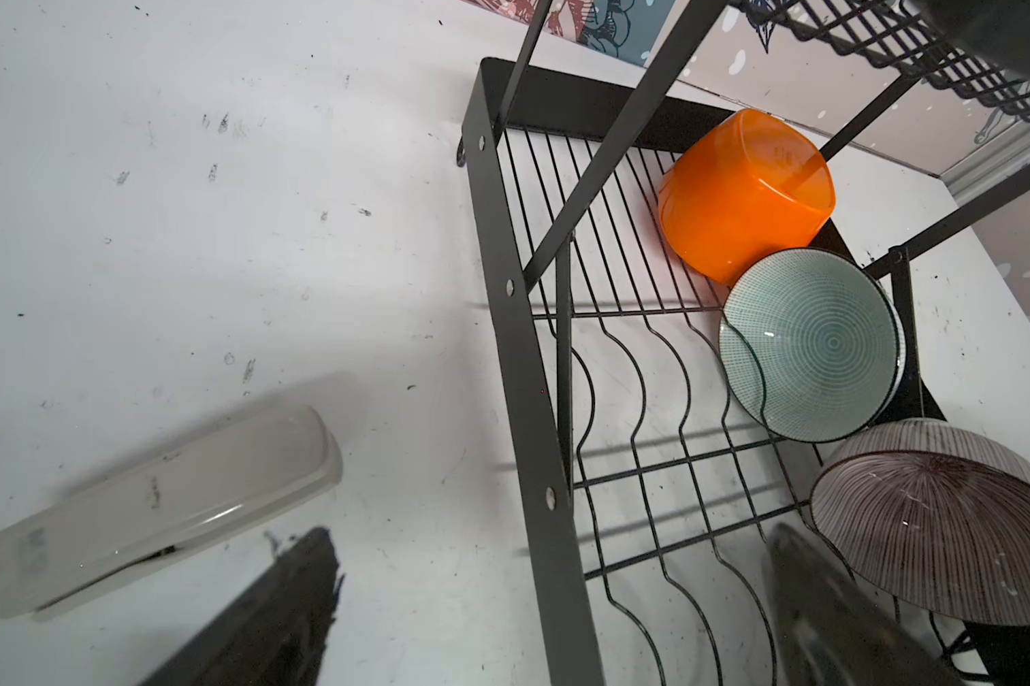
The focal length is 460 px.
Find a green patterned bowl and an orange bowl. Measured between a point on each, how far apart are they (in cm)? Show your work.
Green patterned bowl: pixel (811, 337), depth ≈ 30.3 cm
Orange bowl: pixel (747, 192), depth ≈ 30.3 cm
Difference across the image ≈ 9.8 cm
Depth difference = 30.3 - 30.3 = 0.0 cm
Straight-line distance = √(difference across the image² + depth difference²) = √(9.8² + 0.0²) = 9.8 cm
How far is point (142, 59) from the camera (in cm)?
28.3
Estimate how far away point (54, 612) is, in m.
0.162
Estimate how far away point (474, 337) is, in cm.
27.7
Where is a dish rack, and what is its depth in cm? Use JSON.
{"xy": [656, 478], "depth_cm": 27.6}
